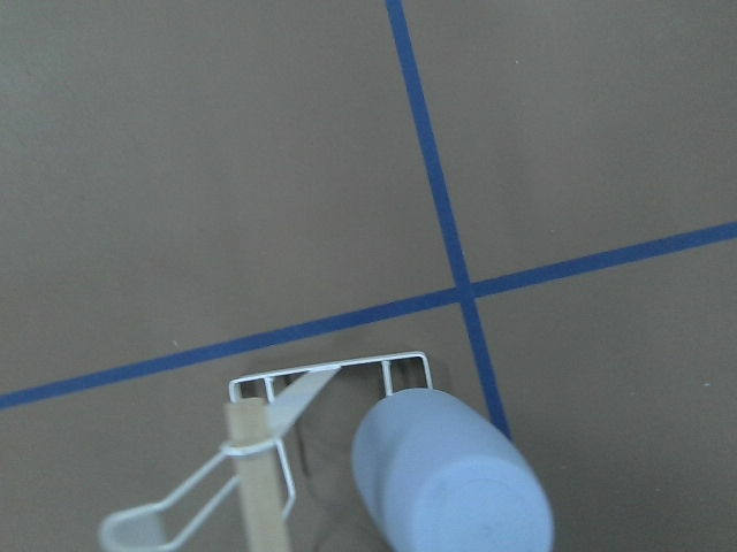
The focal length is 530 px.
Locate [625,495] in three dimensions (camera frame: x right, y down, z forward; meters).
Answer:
(0.163, 0.138, 0.338)

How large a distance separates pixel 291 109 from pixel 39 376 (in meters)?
0.263

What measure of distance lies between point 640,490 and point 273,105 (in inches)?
13.64

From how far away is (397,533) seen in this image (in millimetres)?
209

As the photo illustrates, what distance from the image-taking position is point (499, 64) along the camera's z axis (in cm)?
34.5

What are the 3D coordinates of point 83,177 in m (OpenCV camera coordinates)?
(-0.203, -0.072, 0.380)

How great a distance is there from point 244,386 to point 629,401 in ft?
0.823

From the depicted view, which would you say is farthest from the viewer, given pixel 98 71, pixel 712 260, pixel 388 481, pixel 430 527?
pixel 98 71

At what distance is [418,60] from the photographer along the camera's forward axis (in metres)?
0.352

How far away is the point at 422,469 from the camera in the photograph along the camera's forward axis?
211 mm

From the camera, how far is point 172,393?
372 millimetres

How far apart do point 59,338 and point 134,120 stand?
16.5cm

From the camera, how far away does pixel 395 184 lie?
0.354 meters

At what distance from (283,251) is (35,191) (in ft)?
0.621

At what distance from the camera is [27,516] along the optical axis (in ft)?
1.267

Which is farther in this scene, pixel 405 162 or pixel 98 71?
pixel 98 71

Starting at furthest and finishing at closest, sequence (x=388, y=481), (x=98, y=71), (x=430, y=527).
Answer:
(x=98, y=71)
(x=388, y=481)
(x=430, y=527)

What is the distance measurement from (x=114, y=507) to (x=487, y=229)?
0.324m

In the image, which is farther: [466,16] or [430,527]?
[466,16]

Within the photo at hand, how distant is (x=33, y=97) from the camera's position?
0.384 meters

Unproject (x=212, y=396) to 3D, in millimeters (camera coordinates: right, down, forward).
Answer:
(-108, 81, 369)

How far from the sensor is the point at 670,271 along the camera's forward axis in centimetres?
33.4
